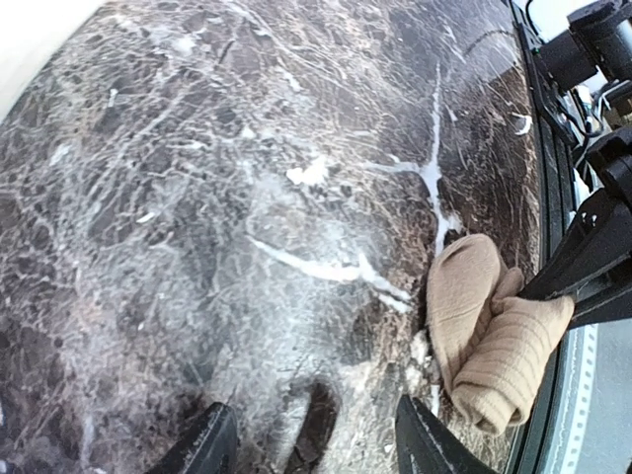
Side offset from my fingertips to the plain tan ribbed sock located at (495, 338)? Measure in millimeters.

79 millimeters right.

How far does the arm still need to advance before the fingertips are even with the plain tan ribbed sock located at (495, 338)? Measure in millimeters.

~36 millimeters.

